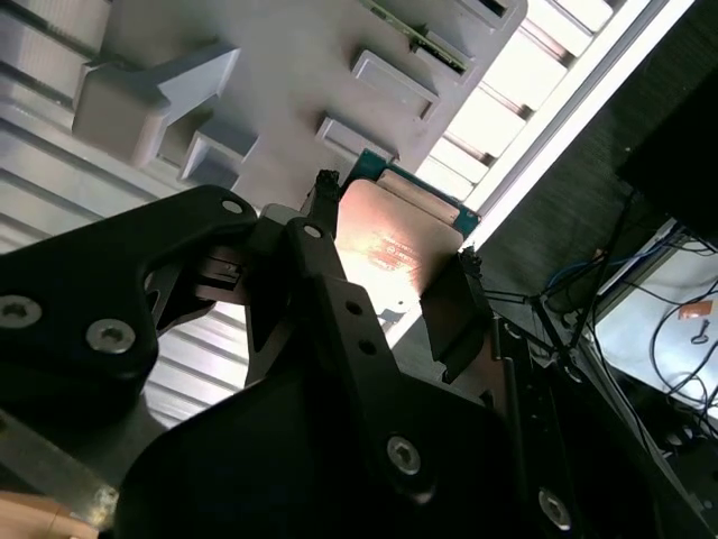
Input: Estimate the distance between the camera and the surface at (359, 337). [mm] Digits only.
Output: 79
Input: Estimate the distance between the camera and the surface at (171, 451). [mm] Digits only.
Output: 57
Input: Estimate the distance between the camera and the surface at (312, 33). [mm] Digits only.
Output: 274
